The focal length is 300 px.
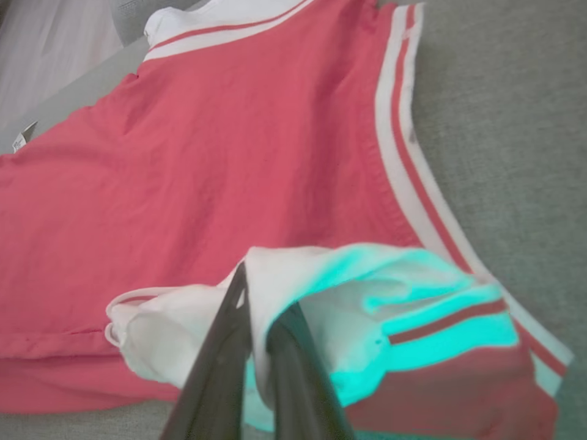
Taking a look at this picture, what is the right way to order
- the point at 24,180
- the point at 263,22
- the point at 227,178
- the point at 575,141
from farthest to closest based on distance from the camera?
the point at 24,180
the point at 263,22
the point at 227,178
the point at 575,141

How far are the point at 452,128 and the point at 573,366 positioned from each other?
100 millimetres

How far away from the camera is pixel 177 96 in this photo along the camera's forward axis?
20.2cm

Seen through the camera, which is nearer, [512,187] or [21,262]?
[512,187]

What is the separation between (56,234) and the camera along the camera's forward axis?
8.31 inches

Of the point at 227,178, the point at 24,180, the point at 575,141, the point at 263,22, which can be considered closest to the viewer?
the point at 575,141

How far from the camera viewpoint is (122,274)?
17.5 cm

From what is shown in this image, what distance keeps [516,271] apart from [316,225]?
0.077m

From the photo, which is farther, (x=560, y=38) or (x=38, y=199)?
(x=38, y=199)

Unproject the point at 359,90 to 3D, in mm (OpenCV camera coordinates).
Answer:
(32, -64, 159)

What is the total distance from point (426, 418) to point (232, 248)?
0.108 meters

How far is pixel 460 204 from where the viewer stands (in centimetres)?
13.2

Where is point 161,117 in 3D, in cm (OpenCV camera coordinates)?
(-9.0, -7.1, 20.3)

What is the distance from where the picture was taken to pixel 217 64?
19.9 centimetres

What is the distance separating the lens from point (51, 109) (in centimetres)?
31.5

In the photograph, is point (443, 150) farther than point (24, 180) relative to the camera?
No

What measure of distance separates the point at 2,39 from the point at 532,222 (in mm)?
2840

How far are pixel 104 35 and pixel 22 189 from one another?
1272 mm

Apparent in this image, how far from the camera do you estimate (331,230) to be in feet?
0.467

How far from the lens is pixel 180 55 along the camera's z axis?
0.211 metres

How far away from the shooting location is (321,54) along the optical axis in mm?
169

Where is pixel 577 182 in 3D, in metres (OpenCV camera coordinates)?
(0.105, -0.014, 0.122)

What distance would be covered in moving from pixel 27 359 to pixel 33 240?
97 millimetres
